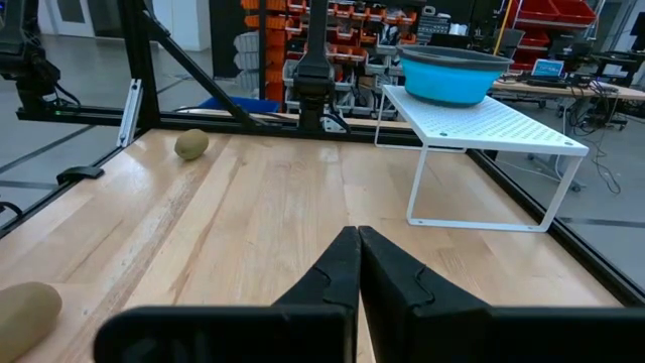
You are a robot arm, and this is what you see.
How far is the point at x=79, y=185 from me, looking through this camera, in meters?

0.494 m

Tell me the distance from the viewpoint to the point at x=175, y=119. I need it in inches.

29.1 in

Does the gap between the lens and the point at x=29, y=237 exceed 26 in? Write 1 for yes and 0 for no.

0

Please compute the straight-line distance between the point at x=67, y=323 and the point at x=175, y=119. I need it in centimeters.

53.6 cm

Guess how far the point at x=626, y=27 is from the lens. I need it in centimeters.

413.1 cm

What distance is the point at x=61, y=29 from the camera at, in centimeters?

496.6 cm

